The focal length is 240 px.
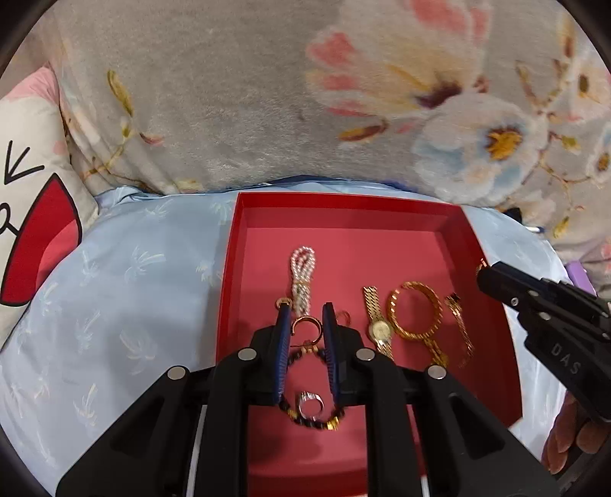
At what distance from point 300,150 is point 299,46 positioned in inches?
5.04

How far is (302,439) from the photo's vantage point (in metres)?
0.132

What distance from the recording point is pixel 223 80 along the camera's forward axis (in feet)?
0.583

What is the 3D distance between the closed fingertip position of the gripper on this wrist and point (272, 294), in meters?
0.075

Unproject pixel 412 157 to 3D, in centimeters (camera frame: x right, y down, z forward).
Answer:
(13.5, -11.4, 25.9)

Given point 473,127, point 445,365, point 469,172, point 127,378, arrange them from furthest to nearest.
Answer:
point 469,172, point 473,127, point 445,365, point 127,378

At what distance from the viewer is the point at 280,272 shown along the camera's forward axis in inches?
8.35

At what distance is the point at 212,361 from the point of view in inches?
6.47

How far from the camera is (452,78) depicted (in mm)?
155

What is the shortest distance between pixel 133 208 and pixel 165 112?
13.5cm

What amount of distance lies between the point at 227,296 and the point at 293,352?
0.221 ft

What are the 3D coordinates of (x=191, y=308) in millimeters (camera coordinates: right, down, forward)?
(-103, 54, 189)

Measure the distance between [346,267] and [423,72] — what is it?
0.212m

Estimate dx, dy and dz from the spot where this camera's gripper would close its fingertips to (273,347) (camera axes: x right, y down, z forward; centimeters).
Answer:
(-1.1, 0.1, -5.3)

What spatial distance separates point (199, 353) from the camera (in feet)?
0.546

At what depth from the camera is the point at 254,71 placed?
0.173 meters

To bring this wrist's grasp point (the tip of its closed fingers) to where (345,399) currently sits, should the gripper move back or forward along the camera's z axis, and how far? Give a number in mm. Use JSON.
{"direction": "back", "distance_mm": 69}

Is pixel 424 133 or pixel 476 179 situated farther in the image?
pixel 476 179

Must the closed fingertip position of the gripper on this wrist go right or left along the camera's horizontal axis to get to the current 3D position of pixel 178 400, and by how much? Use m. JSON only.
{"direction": "left", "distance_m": 0.035}

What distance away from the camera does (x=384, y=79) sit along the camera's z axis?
6.90 inches

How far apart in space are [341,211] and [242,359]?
18.3 centimetres

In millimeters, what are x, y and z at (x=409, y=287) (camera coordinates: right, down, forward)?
(103, 39, 213)

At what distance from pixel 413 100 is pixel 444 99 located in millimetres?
37

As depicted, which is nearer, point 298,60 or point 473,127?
point 298,60

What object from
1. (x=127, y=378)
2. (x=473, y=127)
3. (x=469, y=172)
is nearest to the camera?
(x=127, y=378)

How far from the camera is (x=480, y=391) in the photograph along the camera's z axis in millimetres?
151
